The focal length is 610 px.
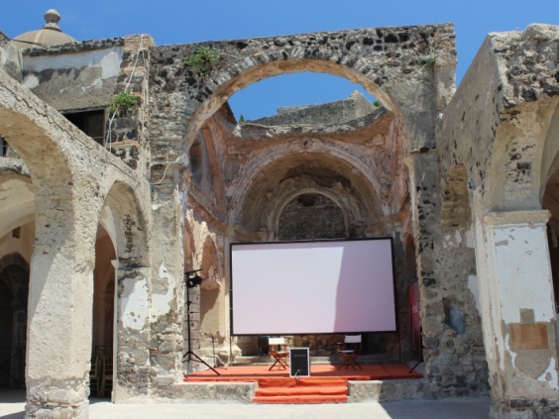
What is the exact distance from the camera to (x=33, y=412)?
7595mm

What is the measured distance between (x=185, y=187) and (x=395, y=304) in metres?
4.70

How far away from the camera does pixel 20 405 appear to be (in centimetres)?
1031

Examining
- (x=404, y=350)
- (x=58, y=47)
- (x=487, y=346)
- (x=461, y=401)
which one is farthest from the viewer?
(x=404, y=350)

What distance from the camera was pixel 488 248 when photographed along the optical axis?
7677 millimetres

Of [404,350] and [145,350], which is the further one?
[404,350]

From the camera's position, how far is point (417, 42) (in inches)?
441

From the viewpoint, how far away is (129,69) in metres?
11.4

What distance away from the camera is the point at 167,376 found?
34.2ft

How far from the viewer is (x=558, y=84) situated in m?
7.08

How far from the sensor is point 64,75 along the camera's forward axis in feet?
38.6

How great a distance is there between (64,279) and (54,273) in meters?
0.16

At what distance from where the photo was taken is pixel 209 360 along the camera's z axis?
46.9 feet

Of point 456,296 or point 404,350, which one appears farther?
point 404,350

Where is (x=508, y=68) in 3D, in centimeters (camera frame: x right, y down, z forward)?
(268, -164, 714)

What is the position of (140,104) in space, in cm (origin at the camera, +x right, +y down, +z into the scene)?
(-251, -190, 1107)

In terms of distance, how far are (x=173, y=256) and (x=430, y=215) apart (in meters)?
4.53

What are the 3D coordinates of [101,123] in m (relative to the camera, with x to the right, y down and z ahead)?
(-3.33, -1.61, 11.49)

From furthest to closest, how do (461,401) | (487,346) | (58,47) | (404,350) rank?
(404,350)
(58,47)
(461,401)
(487,346)

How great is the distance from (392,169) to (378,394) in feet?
23.2

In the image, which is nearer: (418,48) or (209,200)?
(418,48)

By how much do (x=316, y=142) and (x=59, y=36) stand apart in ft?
23.7

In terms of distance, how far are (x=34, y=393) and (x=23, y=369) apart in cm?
673
